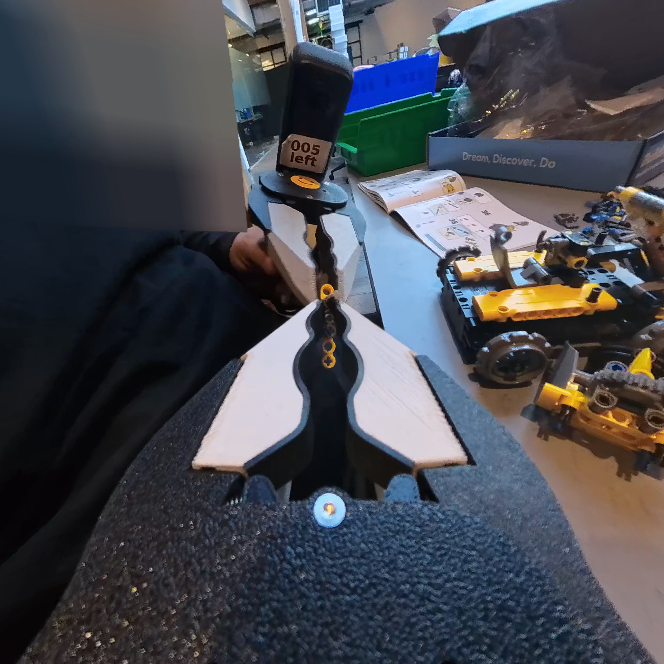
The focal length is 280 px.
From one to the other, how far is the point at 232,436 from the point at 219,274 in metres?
0.183

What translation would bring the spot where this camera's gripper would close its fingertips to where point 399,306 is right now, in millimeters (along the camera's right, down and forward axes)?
(63, -9, 105)

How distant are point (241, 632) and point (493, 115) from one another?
63.3 cm

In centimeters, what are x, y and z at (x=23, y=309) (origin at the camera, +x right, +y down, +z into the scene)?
(-12.9, -0.9, 11.7)

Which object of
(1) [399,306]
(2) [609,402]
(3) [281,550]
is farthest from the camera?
(1) [399,306]

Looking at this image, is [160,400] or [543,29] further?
[543,29]

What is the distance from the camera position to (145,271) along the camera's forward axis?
0.191 meters

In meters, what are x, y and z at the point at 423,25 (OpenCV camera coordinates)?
(1.517, -5.084, 4.620)

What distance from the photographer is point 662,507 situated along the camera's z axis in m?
0.121

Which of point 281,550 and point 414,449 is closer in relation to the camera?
point 281,550

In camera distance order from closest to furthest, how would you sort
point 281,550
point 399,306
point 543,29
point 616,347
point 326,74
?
point 281,550 → point 616,347 → point 326,74 → point 399,306 → point 543,29

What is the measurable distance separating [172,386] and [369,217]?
15.20 inches

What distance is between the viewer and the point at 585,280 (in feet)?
0.556

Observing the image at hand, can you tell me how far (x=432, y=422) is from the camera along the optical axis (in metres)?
0.073

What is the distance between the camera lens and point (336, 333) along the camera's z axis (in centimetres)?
13.9

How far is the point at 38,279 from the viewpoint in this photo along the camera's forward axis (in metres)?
0.127

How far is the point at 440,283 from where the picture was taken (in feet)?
0.892

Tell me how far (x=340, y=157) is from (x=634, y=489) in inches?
38.34

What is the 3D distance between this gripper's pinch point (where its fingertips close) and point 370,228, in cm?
29.1

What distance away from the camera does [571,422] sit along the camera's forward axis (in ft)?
0.488

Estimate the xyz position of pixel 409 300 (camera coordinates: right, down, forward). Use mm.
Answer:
(73, -29, 262)

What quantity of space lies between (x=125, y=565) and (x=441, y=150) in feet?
2.084

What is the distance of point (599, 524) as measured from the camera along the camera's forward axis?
0.396 ft

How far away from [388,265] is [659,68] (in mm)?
437

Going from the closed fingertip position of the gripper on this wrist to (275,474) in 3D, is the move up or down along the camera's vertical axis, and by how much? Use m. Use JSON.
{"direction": "down", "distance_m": 0.049}

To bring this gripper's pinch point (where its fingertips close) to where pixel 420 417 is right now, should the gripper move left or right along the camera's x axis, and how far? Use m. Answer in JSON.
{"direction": "right", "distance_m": 0.024}

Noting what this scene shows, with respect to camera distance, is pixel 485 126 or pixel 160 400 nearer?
pixel 160 400
